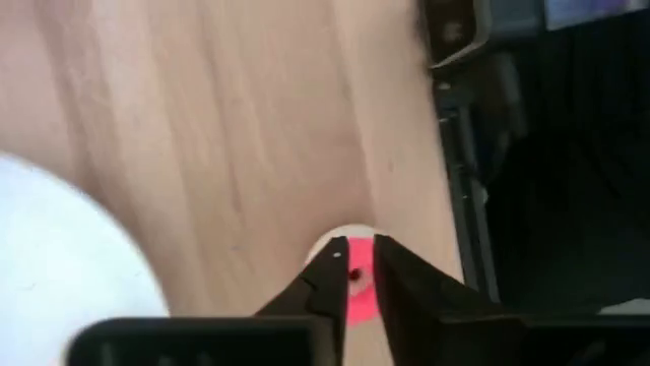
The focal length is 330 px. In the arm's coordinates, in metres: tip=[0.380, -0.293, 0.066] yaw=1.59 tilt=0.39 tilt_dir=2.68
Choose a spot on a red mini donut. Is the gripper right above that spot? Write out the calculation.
Red mini donut: at (356, 293)
Where the gripper would land: (321, 221)
Error right in the picture ≈ 0.016 m
Error up in the picture ≈ -0.036 m
Picture right, in the arm's axes = (cos(yaw), sin(yaw)) = (cos(1.59), sin(1.59)) = (-0.019, 1.000)
Picture up, in the arm's axes = (-sin(yaw), cos(yaw)) = (-1.000, -0.019)
Move = error right × picture right + error up × picture up = 0.016 × (-0.019, 1.000) + (-0.036) × (-1.000, -0.019) = (0.036, 0.017) m
Goal = tip + move = (0.380, -0.293) + (0.036, 0.017) = (0.416, -0.276) m
Distance to move = √(0.036² + 0.017²) = 0.040 m
Lined up (within 0.02 m)? 0.040 ≥ 0.02, so no
